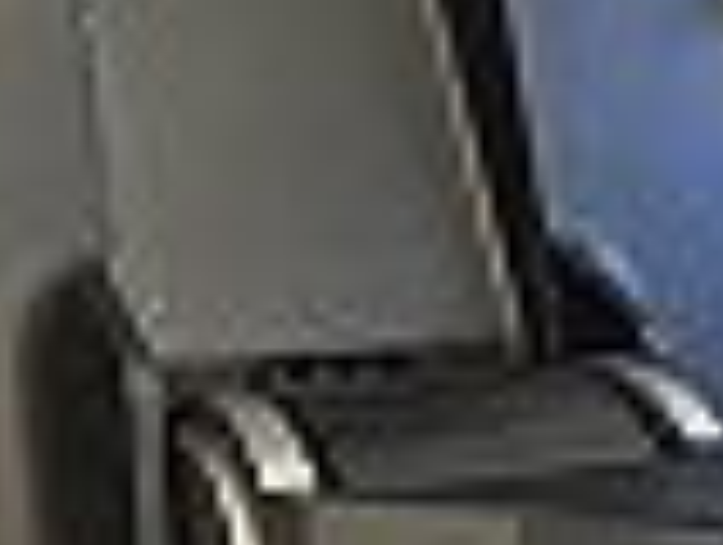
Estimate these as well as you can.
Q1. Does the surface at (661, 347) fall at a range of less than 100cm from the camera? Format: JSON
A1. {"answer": true}

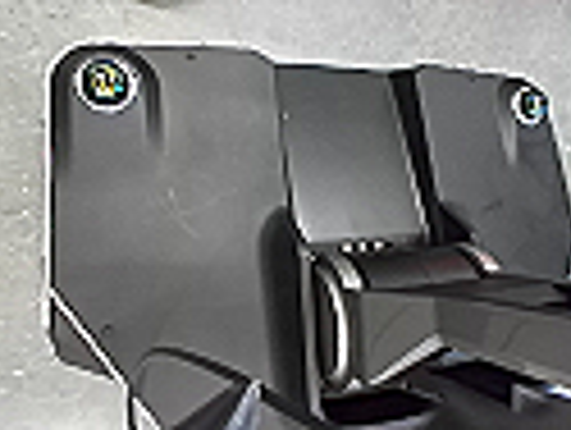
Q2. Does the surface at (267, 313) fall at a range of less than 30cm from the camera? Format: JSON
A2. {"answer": false}

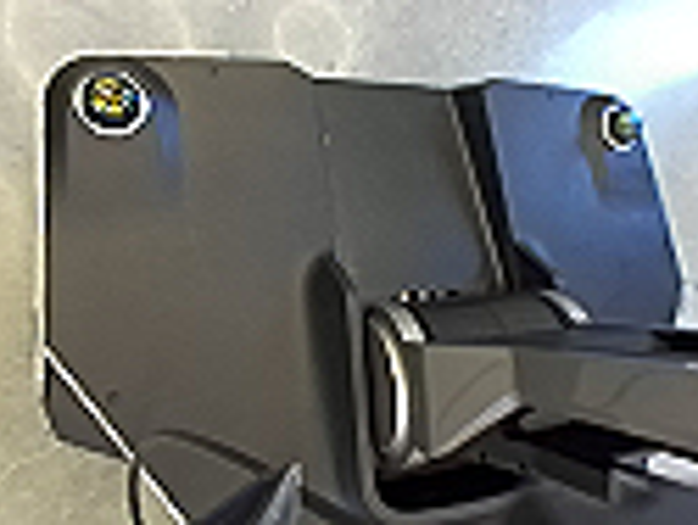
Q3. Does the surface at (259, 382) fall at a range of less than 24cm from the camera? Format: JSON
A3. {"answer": false}

